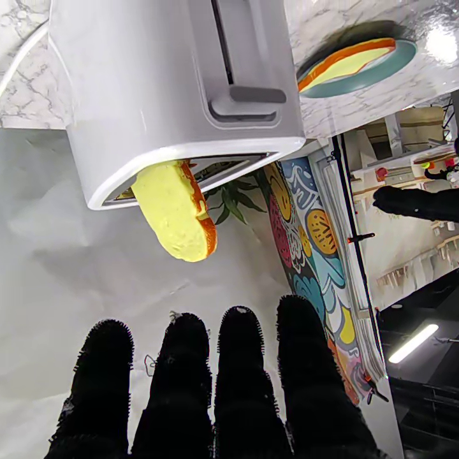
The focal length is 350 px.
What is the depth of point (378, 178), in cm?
269.9
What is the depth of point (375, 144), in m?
2.788
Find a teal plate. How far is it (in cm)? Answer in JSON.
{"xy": [385, 65], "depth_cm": 55.1}
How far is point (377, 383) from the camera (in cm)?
141.6
